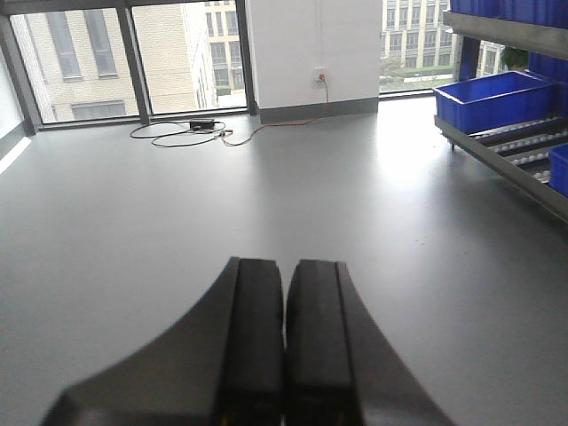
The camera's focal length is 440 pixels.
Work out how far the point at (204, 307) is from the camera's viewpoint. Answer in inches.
4.2 inches
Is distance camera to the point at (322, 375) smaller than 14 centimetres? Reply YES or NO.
YES
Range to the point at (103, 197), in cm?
241.1 centimetres
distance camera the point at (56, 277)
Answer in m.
1.753 metres
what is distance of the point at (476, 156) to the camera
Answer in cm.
210.2 centimetres
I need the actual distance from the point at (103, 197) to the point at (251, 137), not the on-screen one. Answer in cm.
114.6 centimetres
